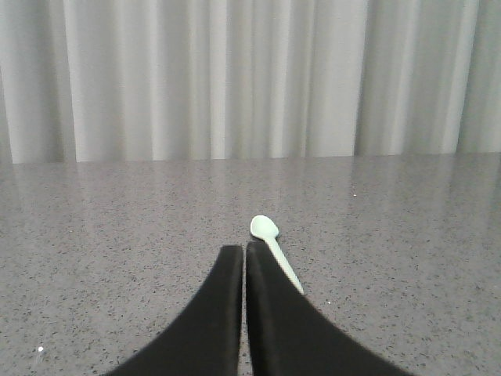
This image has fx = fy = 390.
Question: How should I move, left or right, to get my gripper in line with the spoon?
Answer: right

Question: Along the tool's pointing axis, how far past the tip is the spoon?
Answer: 11.3 inches

